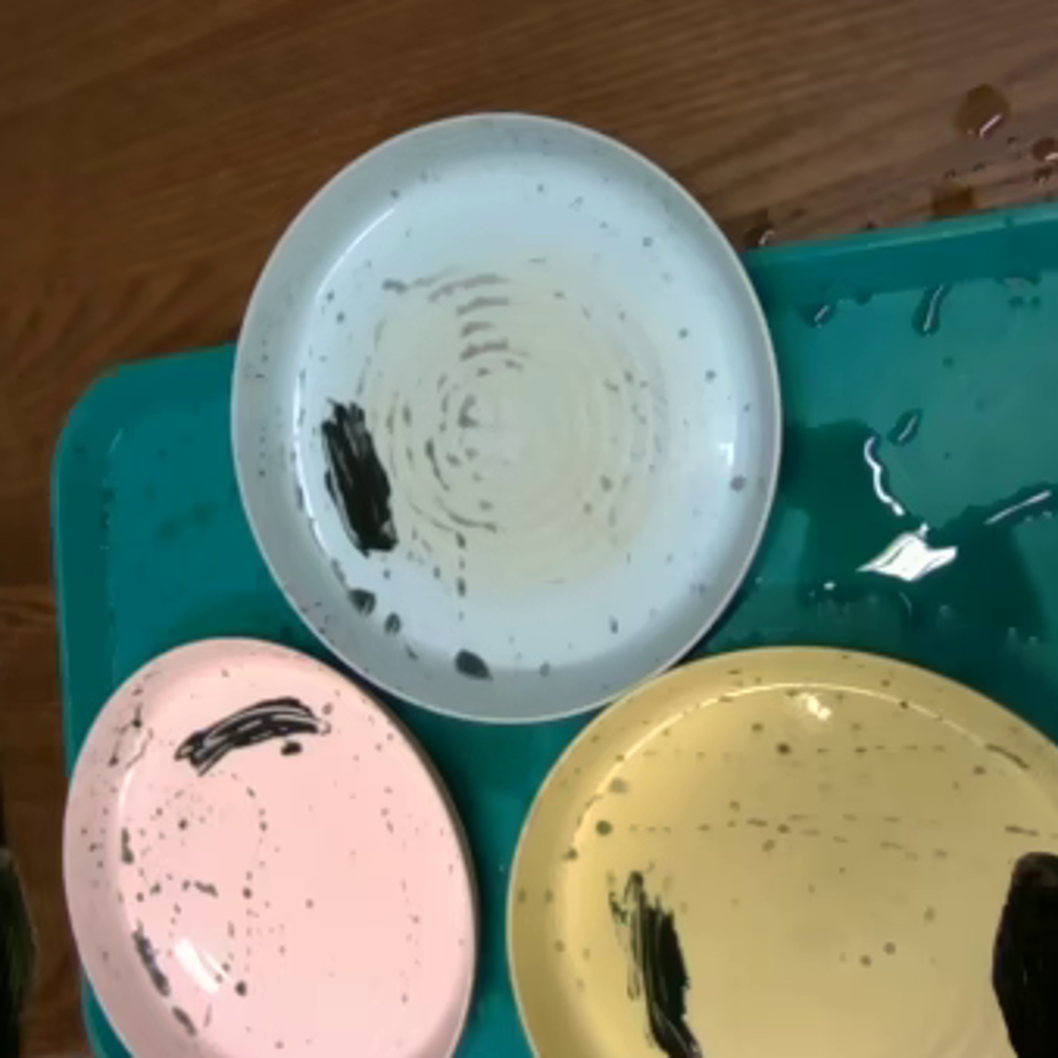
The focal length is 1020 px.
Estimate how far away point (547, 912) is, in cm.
32.9
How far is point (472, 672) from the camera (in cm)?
34.2
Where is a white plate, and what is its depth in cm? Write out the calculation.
Location: (535, 447)
Opposite edges: (507, 117), (507, 719)
Size in pixels = 719 - 117 = 602 px
Physical size ≈ 18.6 cm
Depth = focal length × physical size / size in pixels = 1020 × 18.6 / 602 = 31.5 cm
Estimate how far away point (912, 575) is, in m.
0.289
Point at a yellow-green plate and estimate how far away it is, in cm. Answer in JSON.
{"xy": [831, 884], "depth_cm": 29.6}
